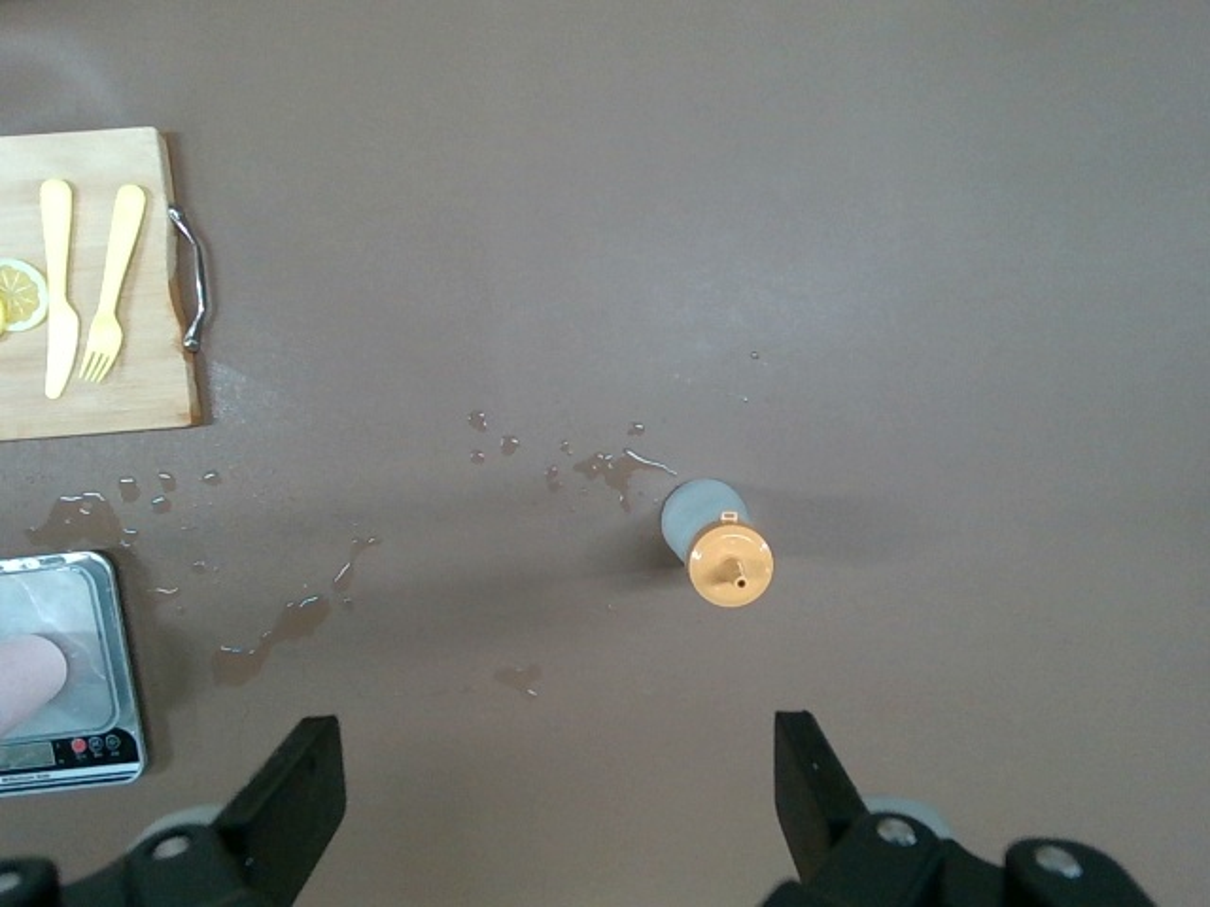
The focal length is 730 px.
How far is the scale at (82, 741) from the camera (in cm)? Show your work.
Real size ≈ 20.3 cm
Edge pixels: (51, 556), (74, 786)
Size in the image = √((74 − 51)² + (786 − 556)²) = 231 px
Distance from the camera = focal length × real size ÷ size in the image = 730 × 20.3 ÷ 231 = 64.2 cm
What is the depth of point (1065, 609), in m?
0.622
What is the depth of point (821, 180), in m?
0.590
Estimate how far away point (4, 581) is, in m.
0.593
